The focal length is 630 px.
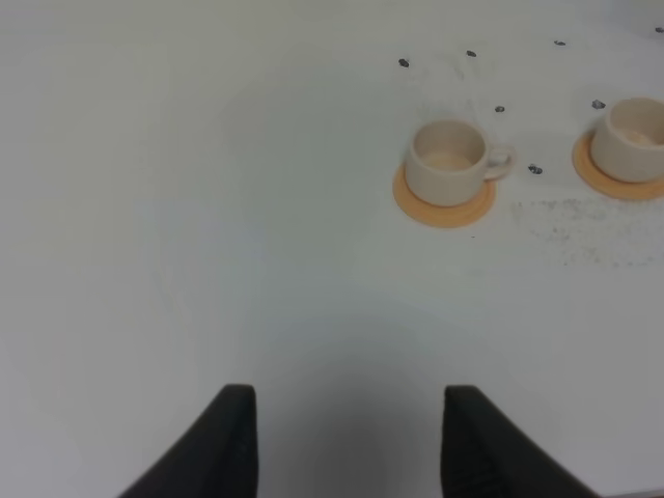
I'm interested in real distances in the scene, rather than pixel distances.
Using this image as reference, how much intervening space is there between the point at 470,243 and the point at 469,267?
2.0cm

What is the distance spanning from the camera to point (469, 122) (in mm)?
439

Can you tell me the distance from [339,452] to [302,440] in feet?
0.071

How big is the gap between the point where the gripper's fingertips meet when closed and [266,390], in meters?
0.251

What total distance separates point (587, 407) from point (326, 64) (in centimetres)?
34.8

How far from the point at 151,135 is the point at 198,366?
0.692ft

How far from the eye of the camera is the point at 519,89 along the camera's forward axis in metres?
0.520

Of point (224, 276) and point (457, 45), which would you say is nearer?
point (224, 276)

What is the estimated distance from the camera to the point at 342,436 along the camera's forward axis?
0.349 meters

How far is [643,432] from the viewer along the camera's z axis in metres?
0.347

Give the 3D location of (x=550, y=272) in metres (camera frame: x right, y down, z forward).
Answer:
(0.138, 0.013, 0.411)

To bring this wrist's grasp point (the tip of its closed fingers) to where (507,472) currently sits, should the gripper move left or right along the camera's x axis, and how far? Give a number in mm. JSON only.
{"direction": "right", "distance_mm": 20}

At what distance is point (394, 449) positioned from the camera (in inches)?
13.52

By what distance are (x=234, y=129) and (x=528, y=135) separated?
229 millimetres

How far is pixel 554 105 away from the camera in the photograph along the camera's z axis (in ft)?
1.666

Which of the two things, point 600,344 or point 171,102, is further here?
point 171,102

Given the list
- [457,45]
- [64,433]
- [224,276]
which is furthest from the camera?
[457,45]

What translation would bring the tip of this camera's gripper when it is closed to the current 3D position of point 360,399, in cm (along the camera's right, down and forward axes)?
(1.0, 5.4, 23.7)

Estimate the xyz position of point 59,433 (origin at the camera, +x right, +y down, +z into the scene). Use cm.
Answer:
(-15.5, 10.0, 35.4)

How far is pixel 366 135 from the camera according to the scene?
0.492 metres

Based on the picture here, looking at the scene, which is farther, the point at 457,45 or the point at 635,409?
the point at 457,45

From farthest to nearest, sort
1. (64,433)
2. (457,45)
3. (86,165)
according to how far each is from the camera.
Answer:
(457,45)
(86,165)
(64,433)

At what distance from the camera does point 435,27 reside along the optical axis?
0.574 metres

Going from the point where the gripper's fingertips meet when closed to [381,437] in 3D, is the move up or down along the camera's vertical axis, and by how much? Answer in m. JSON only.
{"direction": "down", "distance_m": 0.071}

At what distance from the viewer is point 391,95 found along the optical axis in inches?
20.46

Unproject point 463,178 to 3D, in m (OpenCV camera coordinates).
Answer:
(0.082, -0.049, 0.413)

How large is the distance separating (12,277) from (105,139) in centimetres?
13.4
